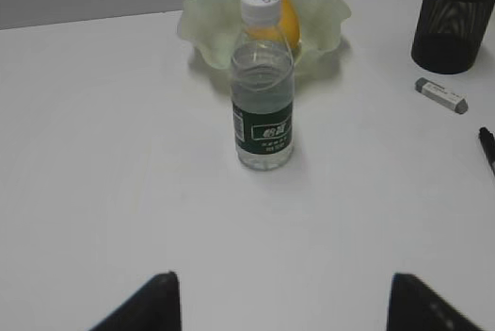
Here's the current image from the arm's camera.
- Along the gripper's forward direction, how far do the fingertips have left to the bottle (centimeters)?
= 29.4
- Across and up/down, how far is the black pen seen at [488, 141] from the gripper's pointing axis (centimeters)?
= right by 21.6, then down by 5.9
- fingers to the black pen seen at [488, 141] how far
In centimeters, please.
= 42.2
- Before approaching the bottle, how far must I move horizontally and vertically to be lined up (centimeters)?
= left by 1.2, then up by 1.0
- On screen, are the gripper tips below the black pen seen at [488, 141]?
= yes
